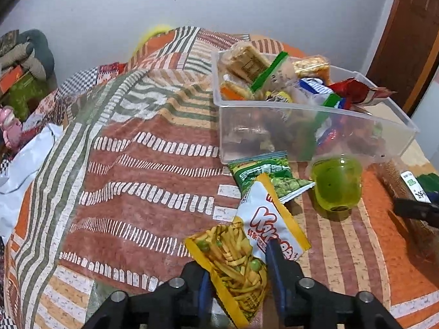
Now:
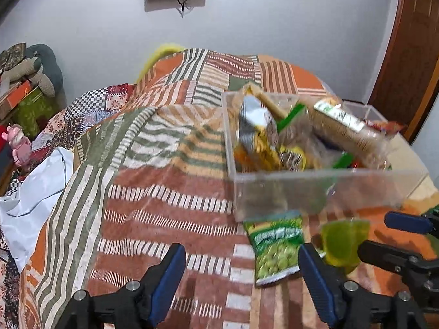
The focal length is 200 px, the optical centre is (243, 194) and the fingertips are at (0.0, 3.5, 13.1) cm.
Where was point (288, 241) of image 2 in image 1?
[275, 175]
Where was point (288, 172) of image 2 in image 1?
[273, 102]
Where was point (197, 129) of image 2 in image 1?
[186, 87]
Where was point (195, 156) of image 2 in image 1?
[183, 110]
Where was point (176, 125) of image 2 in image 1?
[166, 86]
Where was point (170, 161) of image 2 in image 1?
[158, 112]
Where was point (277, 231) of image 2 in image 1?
[262, 167]
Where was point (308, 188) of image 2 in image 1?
[295, 131]
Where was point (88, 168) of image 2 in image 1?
[76, 126]
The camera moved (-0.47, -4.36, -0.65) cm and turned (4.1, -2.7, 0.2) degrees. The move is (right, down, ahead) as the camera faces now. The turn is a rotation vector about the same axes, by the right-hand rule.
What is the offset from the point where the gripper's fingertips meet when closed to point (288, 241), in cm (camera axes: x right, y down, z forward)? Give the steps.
Match in image 1: (275, 175)
Lens distortion: small
Corrected for the turn = (275, 175) rotated by (-4.1, 2.7, -0.2) degrees = (285, 189)
Shift in y = 189 - 241 = -52 px
Pixels from centre = 189 - 194 = -5 px
Depth = (focal length * move down - pixels from centre * move ahead) / shift = (200 * (-4.36) - (-5) * (-0.65)) / (-52) = (-872 - 3.25) / (-52) = -875.25 / (-52) = 16.8 cm
Right of the camera ≈ 4.0 cm
Down from the camera ≈ 4.1 cm
Offset = (right, down, depth) - fingertips = (4.0, 4.1, 16.8) - (0.0, 3.5, 13.1) = (4.0, 0.6, 3.7) cm
Would the fingertips close on that exact spot? no
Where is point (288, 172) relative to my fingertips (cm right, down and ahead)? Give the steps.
Match in image 1: (273, 102)
Lens distortion: too large to triangulate
Estimated depth ≈ 15.3 cm
Right of the camera = (x - centre x) * depth / focal length = (288 - 243) * 15.3 / 200 = 3.4 cm
Down from the camera = (y - centre y) * depth / focal length = (172 - 194) * 15.3 / 200 = -1.7 cm
Offset = (right, down, depth) - fingertips = (3.4, -1.7, 15.3) - (0.0, 3.5, 13.1) = (3.4, -5.2, 2.2) cm
Would the fingertips close on that exact spot? no
